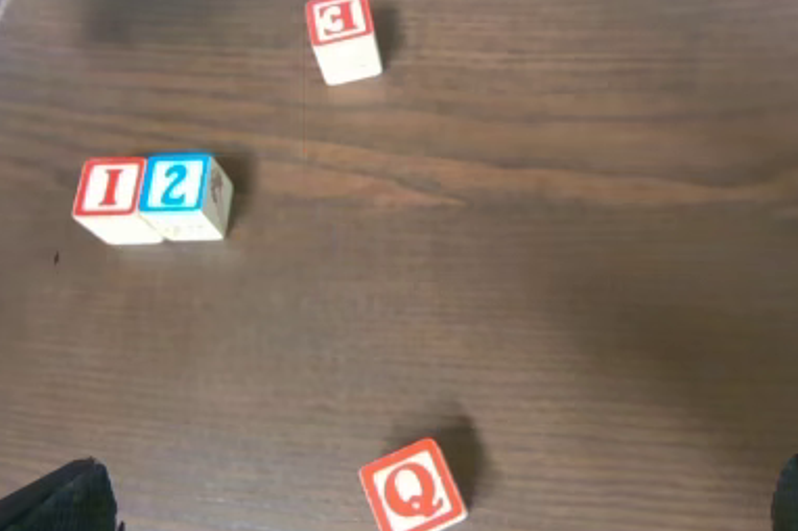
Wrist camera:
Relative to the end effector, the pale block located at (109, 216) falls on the left.
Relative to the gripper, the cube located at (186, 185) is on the left.
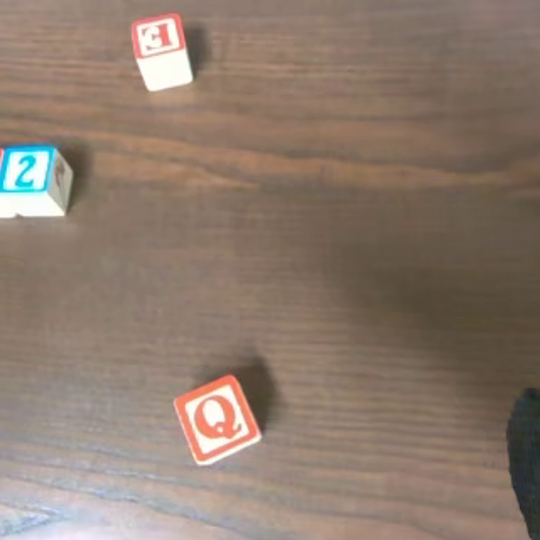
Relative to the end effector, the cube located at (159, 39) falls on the left.
